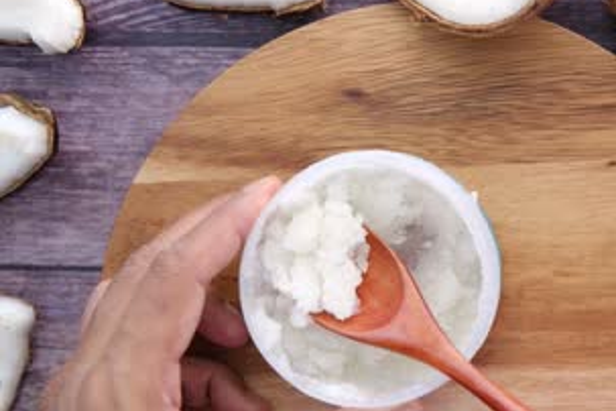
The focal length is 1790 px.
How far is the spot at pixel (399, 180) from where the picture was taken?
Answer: ~69.6 centimetres
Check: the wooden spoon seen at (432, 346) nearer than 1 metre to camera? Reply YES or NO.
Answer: YES
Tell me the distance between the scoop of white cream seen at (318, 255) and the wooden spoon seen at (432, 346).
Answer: ~5.5 centimetres
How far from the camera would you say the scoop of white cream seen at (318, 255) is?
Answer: ~67.4 centimetres
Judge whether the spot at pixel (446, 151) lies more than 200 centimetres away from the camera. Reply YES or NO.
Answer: NO
